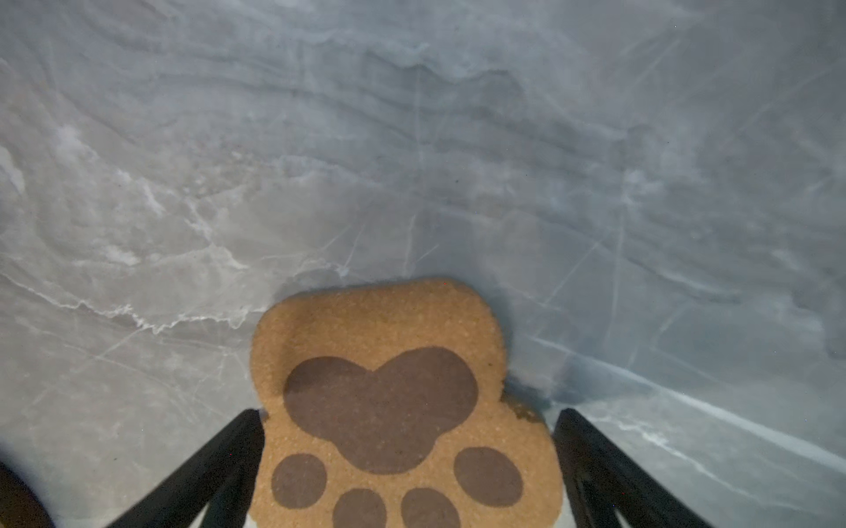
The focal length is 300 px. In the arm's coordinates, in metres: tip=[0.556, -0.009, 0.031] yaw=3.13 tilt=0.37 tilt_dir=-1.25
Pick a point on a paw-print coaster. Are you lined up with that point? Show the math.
Paw-print coaster: at (398, 442)
Going straight down, the gripper lands at: (412, 408)
Error right in the picture ≈ -0.005 m
Error up in the picture ≈ -0.012 m
Picture right, in the arm's axes = (cos(yaw), sin(yaw)) = (cos(3.13), sin(3.13)) = (-1.000, 0.012)
Picture up, in the arm's axes = (-sin(yaw), cos(yaw)) = (-0.012, -1.000)
Move = error right × picture right + error up × picture up = -0.005 × (-1.000, 0.012) + (-0.012) × (-0.012, -1.000) = (0.005, 0.012) m
New position = tip + move = (0.556, -0.009) + (0.005, 0.012) = (0.561, 0.003) m
Length of the move = √(0.005² + 0.012²) = 0.013 m
Lined up (within 0.02 m)? 0.013 < 0.02, so yes
